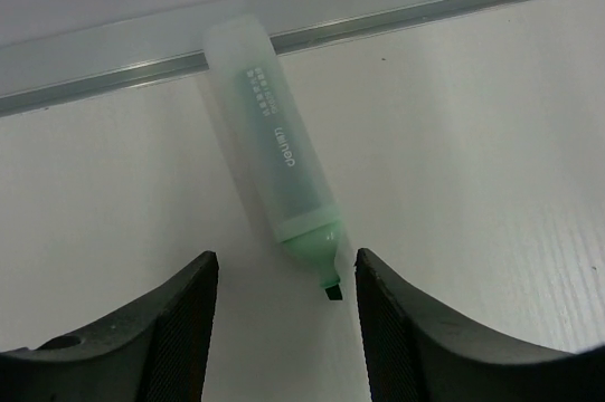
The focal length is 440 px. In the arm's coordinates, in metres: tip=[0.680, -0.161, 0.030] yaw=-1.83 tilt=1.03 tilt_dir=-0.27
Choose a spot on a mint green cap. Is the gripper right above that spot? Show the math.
Mint green cap: at (315, 247)
Where the gripper would land: (283, 260)
Error right in the image ≈ 0.010 m
Error up in the image ≈ 0.004 m
Image right, in the arm's axes = (cos(yaw), sin(yaw)) = (cos(-1.83), sin(-1.83)) = (-0.256, -0.967)
Image up, in the arm's axes = (-sin(yaw), cos(yaw)) = (0.967, -0.256)
Move = error right × image right + error up × image up = 0.010 × (-0.256, -0.967) + 0.004 × (0.967, -0.256) = (0.001, -0.011) m
New position = tip + move = (0.680, -0.161) + (0.001, -0.011) = (0.681, -0.172) m
Distance to move = √(0.001² + (-0.011)²) = 0.011 m
Lined up (within 0.02 m)? 0.011 < 0.02, so yes
